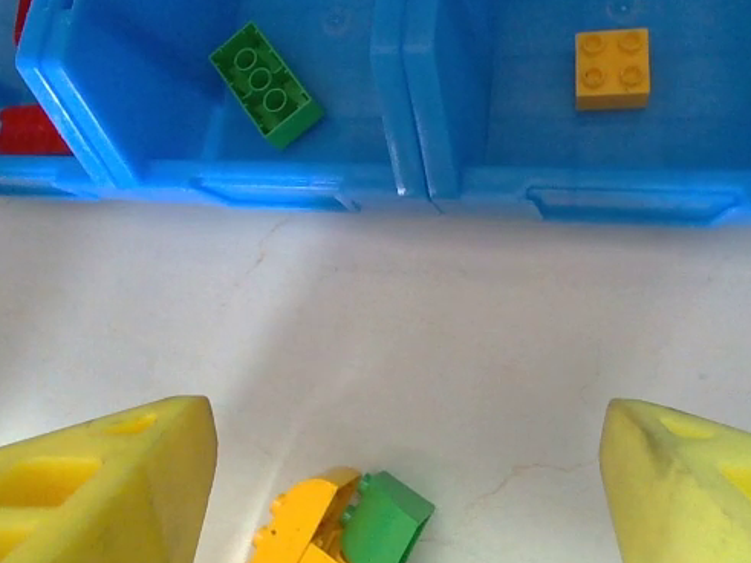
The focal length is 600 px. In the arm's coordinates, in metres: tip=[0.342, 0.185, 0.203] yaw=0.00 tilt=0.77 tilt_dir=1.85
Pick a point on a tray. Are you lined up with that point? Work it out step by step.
Tray: at (404, 190)
Where the gripper would land if lowered vertically: (515, 394)
Offset right in the picture ≈ -0.035 m
Offset up in the picture ≈ 0.080 m
Picture right, in the arm's axes = (cos(yaw), sin(yaw)) = (cos(0.00), sin(0.00)) = (1.000, 0.000)
Picture up, in the arm's axes = (-sin(yaw), cos(yaw)) = (0.000, 1.000)
Move = offset right × picture right + offset up × picture up = -0.035 × (1.000, 0.000) + 0.080 × (0.000, 1.000) = (-0.035, 0.080) m
New position = tip + move = (0.342, 0.185) + (-0.035, 0.080) = (0.307, 0.265) m
Distance to move = √((-0.035)² + 0.080²) = 0.087 m
Lined up (within 0.02 m)? 0.087 ≥ 0.02, so no
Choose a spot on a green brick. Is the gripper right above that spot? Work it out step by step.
Green brick: at (268, 81)
Where the gripper would land if lowered vertically: (515, 394)
Offset right in the picture ≈ -0.117 m
Offset up in the picture ≈ 0.155 m
Picture right, in the arm's axes = (cos(yaw), sin(yaw)) = (cos(0.00), sin(0.00)) = (1.000, 0.000)
Picture up, in the arm's axes = (-sin(yaw), cos(yaw)) = (0.000, 1.000)
Move = offset right × picture right + offset up × picture up = -0.117 × (1.000, 0.000) + 0.155 × (0.000, 1.000) = (-0.117, 0.155) m
New position = tip + move = (0.342, 0.185) + (-0.117, 0.155) = (0.225, 0.340) m
Distance to move = √((-0.117)² + 0.155²) = 0.194 m
Lined up (within 0.02 m)? 0.194 ≥ 0.02, so no
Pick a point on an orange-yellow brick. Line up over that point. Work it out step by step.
Orange-yellow brick: at (614, 71)
Where the gripper would land if lowered vertically: (515, 394)
Offset right in the picture ≈ 0.052 m
Offset up in the picture ≈ 0.140 m
Picture right, in the arm's axes = (cos(yaw), sin(yaw)) = (cos(0.00), sin(0.00)) = (1.000, 0.000)
Picture up, in the arm's axes = (-sin(yaw), cos(yaw)) = (0.000, 1.000)
Move = offset right × picture right + offset up × picture up = 0.052 × (1.000, 0.000) + 0.140 × (0.000, 1.000) = (0.052, 0.140) m
New position = tip + move = (0.342, 0.185) + (0.052, 0.140) = (0.394, 0.325) m
Distance to move = √(0.052² + 0.140²) = 0.149 m
Lined up before the move (within 0.02 m)? 0.149 ≥ 0.02, so no
